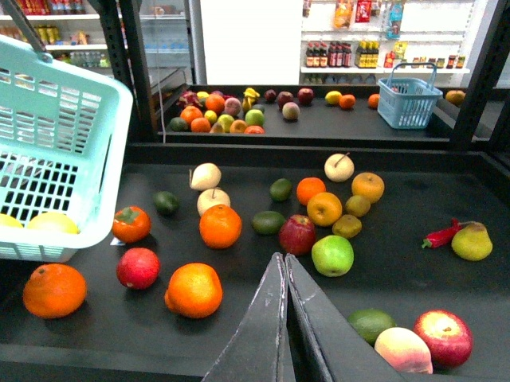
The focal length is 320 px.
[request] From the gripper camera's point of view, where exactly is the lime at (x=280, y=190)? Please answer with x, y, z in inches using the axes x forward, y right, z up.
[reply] (35.0, 2.8, 0.5)
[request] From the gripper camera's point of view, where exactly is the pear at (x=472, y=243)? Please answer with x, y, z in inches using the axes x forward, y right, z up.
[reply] (26.5, 18.3, -4.1)
